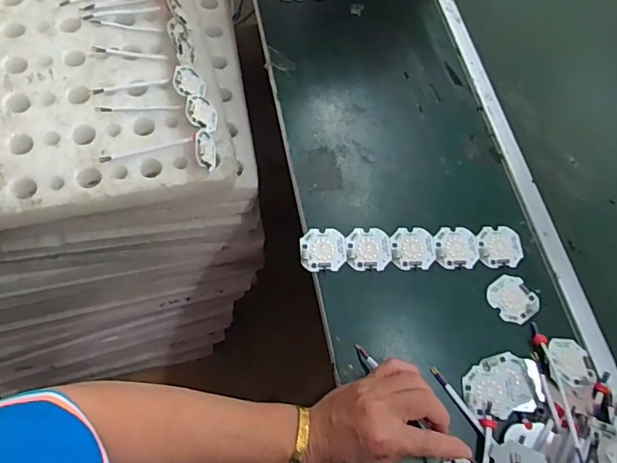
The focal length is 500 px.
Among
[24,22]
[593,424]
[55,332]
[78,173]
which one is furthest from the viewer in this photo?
[55,332]

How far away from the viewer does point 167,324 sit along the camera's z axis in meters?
1.027

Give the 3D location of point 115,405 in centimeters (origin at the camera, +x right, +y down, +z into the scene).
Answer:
(-13.8, 12.5, 36.0)

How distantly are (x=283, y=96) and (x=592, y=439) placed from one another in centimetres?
47.5

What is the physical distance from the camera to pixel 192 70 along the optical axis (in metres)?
0.648

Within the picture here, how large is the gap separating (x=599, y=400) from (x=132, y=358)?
917mm

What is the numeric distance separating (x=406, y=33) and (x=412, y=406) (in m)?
0.473

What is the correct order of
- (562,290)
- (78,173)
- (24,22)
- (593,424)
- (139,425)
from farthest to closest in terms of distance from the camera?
1. (24,22)
2. (78,173)
3. (562,290)
4. (593,424)
5. (139,425)

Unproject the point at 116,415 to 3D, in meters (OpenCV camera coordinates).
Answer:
(-0.137, 0.131, 0.358)

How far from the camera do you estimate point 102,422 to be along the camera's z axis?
0.350 meters

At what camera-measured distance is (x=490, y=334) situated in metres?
0.502

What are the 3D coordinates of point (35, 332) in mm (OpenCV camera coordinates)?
(-488, 181, 899)

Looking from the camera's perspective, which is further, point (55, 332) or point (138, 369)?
point (138, 369)

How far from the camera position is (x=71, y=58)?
2.138ft

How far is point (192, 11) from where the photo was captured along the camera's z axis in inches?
28.50

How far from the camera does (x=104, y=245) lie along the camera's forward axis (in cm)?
68.5

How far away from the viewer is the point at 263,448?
0.409 m

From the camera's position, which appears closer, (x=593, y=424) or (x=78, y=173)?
(x=593, y=424)

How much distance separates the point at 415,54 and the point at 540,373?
41.2cm

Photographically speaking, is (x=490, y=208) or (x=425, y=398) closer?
(x=425, y=398)

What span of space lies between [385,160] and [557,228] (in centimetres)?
20.8

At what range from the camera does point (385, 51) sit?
648 mm

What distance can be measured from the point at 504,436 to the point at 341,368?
6.19 inches
